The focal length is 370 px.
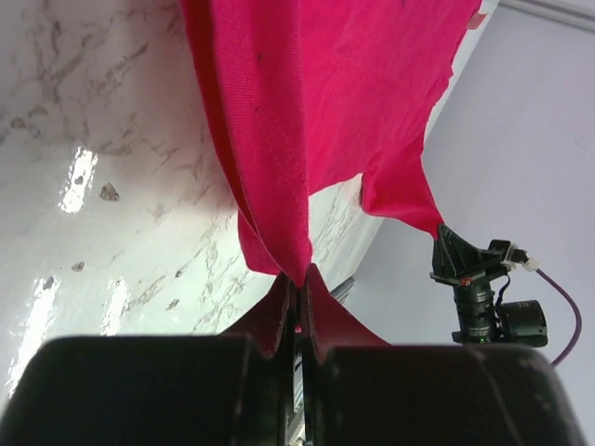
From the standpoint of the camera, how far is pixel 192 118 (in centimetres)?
16.0

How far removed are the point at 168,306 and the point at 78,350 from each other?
0.664 feet

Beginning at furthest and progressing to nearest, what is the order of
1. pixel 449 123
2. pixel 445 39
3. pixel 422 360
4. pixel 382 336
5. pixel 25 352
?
pixel 382 336, pixel 449 123, pixel 445 39, pixel 25 352, pixel 422 360

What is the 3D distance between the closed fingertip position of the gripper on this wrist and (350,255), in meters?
0.56

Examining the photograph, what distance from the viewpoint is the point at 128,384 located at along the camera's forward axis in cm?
3.1

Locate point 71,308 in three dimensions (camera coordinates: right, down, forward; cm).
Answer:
(-9.9, 3.6, 15.4)

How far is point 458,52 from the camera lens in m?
0.63

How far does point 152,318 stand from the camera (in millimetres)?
213

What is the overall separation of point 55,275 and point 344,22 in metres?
0.21

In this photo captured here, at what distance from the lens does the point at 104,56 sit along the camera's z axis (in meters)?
0.11

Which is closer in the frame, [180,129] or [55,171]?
[55,171]

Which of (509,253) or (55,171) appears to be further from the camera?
(509,253)

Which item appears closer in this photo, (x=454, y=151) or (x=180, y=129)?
(x=180, y=129)

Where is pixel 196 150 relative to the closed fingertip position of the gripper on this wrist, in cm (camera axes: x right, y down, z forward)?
(-4.9, -5.4, 2.4)

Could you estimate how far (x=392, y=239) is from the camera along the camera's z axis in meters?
0.90

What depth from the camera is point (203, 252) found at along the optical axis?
0.23 m

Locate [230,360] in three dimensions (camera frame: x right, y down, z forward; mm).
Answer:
(-7, 12, 33)

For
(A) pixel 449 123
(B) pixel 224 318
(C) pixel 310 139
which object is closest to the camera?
(C) pixel 310 139

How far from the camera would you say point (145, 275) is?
187 millimetres

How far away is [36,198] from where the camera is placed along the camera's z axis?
117 mm

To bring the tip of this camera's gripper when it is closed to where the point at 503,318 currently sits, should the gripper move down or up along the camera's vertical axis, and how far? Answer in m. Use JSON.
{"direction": "down", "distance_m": 0.123}

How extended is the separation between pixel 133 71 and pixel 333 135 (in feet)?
0.66

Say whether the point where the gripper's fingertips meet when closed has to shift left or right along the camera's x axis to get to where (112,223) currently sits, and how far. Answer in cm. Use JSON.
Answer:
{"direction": "left", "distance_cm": 7.8}

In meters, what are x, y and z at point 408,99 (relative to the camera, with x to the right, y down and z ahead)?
(0.130, -0.154, 0.448)

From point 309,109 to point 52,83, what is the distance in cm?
16.9

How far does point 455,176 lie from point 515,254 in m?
0.29

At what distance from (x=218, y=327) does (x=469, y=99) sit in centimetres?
76.9
